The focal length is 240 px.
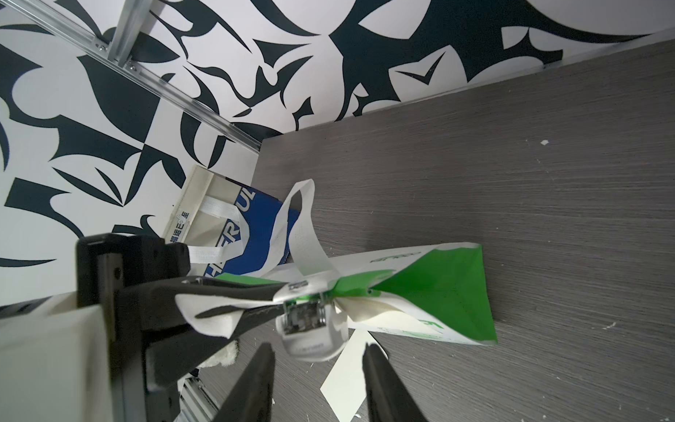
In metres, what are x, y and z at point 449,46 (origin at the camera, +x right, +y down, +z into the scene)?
(0.171, -0.234, 0.387)

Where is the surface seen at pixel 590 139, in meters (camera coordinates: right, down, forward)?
(0.306, -0.080, 0.314)

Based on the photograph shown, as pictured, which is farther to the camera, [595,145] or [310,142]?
[310,142]

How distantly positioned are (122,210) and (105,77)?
289mm

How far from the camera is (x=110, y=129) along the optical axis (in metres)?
0.556

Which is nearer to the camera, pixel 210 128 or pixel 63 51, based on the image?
pixel 63 51

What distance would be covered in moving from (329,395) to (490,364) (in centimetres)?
26.2

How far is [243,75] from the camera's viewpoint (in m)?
0.545

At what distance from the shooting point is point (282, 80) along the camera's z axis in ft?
1.759

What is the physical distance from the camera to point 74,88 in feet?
1.662

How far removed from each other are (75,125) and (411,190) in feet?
2.378

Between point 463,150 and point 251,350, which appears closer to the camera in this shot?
point 463,150

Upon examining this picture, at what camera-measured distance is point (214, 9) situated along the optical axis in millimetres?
414

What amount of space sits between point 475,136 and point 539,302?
233mm

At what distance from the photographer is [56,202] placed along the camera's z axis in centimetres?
49.4

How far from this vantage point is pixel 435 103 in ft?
1.495

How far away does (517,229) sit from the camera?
0.330 metres

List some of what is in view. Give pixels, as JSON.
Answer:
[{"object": "stapler", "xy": [311, 331]}]
